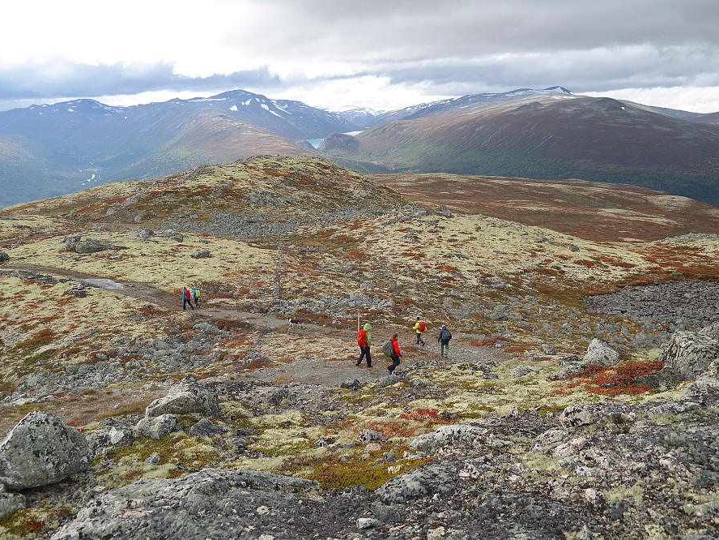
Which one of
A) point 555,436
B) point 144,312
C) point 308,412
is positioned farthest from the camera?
point 144,312

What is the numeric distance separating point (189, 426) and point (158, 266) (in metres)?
44.2

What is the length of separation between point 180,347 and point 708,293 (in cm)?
6566

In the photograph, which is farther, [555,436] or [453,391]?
[453,391]

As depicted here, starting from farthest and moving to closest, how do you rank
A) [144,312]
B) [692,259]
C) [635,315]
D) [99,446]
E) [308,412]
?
1. [692,259]
2. [635,315]
3. [144,312]
4. [308,412]
5. [99,446]

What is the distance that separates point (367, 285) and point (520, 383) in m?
32.2

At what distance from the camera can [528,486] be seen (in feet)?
35.8

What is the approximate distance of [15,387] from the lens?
29.1 metres

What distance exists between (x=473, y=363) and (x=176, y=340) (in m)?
26.0

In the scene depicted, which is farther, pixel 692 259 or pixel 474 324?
pixel 692 259

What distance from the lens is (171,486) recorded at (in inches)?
453

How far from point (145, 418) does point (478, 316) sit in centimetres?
3727

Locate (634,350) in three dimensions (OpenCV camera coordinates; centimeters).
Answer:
(2696, 792, 3922)

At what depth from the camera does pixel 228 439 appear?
16.9 metres

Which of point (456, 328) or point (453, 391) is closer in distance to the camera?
point (453, 391)

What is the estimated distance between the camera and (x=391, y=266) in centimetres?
6316

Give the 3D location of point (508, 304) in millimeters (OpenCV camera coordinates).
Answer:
(18935, 4412, 50577)

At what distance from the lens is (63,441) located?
13.3m

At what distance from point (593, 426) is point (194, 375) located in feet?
88.4

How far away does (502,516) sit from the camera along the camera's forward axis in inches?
391

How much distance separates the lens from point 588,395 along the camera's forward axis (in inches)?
692

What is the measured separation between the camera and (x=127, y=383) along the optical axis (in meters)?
28.8

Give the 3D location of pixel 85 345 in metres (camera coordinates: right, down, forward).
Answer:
(-24.34, 6.66, 34.18)
